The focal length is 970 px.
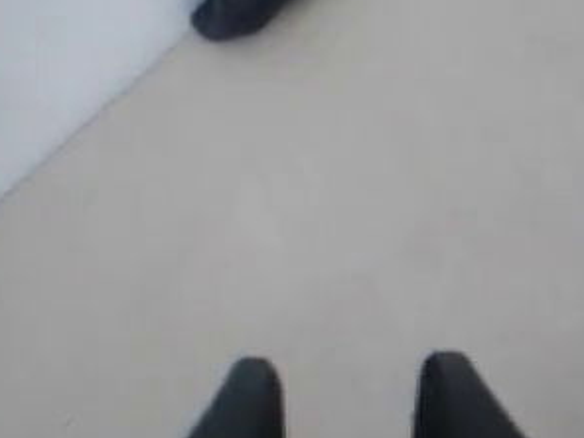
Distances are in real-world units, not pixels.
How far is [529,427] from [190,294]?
0.285 meters

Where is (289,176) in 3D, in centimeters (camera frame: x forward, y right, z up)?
(66.8, -0.2, 2.9)

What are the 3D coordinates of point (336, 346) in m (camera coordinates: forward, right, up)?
(0.535, 0.024, -0.069)

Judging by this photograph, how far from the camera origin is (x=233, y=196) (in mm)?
696

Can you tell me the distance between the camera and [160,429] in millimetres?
583

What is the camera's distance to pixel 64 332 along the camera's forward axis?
719 mm

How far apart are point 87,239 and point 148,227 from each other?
75mm

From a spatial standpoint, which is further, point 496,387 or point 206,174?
point 206,174

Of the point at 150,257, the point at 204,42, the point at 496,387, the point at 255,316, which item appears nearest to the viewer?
the point at 496,387

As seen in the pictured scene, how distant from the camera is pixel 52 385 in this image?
2.246ft

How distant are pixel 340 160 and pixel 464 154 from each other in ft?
0.338

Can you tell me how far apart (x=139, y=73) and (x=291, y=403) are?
836 mm

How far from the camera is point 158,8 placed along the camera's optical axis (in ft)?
2.902

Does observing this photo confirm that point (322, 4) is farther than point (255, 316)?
Yes

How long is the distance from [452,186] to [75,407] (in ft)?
0.940

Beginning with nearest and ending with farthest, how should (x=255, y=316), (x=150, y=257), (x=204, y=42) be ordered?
(x=255, y=316), (x=150, y=257), (x=204, y=42)

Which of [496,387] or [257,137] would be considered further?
[257,137]

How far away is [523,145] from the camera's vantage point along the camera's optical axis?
1.774 ft

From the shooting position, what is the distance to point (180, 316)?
0.641 metres

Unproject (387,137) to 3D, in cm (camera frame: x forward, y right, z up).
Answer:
(62.5, 6.2, 5.3)

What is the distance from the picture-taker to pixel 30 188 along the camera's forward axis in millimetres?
920

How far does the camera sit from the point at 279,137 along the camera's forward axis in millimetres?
707

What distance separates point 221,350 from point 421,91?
210 mm
